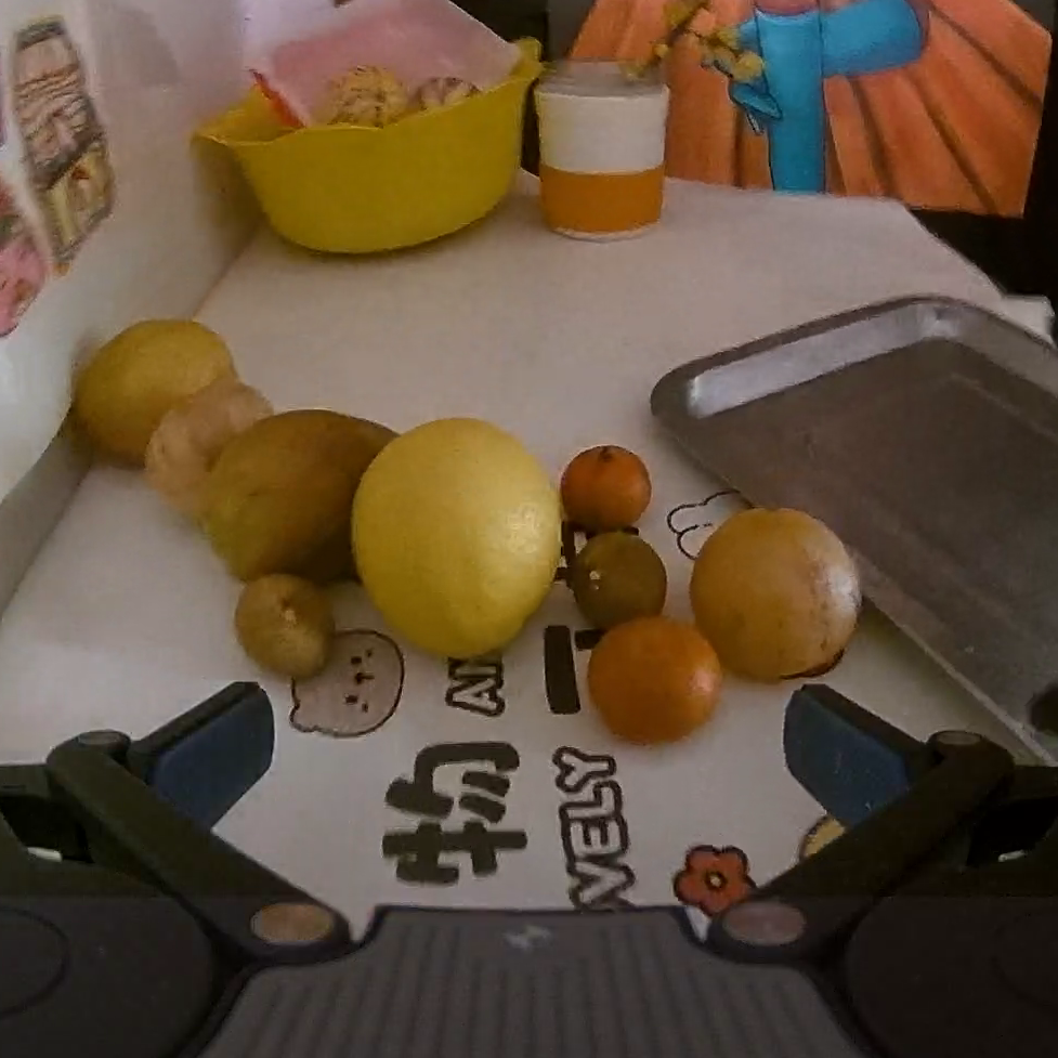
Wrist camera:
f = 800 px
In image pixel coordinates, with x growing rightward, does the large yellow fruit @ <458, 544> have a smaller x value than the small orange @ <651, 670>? yes
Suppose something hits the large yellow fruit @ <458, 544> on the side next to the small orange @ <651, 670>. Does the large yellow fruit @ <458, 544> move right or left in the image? left
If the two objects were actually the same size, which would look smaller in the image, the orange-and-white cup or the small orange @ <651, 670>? the orange-and-white cup
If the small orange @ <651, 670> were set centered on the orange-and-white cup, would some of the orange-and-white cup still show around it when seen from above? yes
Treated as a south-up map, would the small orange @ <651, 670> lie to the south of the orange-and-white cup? no
